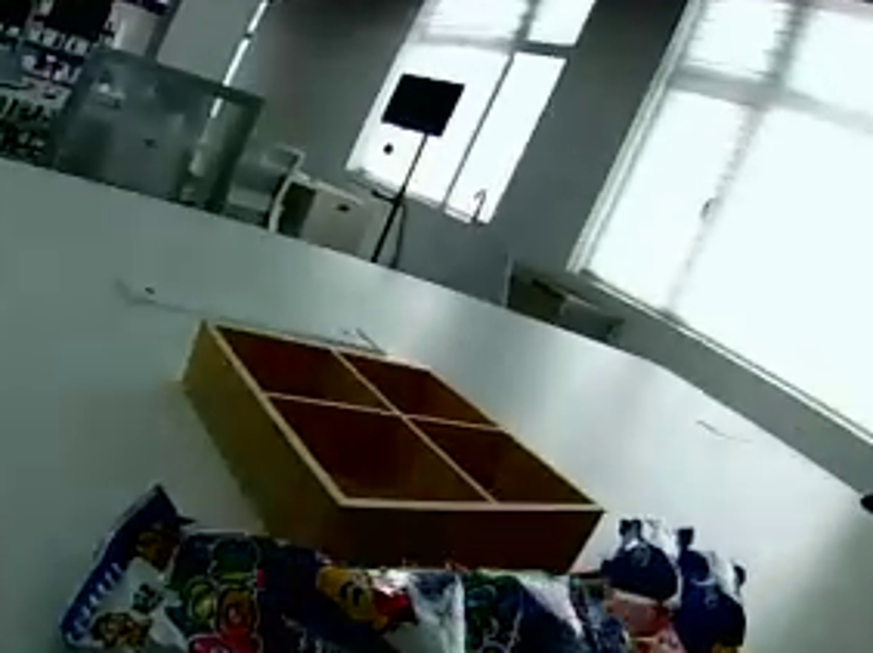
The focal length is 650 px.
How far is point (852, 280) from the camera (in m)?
2.106
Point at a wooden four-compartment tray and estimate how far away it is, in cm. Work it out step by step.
Location: (366, 465)
Edges: (205, 423), (601, 511)
Size in pixels = √((601 − 205)² + (511 − 423)²) = 406 px
Real size ≈ 24.3 cm
Distance = focal length × real size / size in pixels = 650 × 24.3 / 406 = 38.9 cm
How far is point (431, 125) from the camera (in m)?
3.447
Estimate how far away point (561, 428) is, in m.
0.735
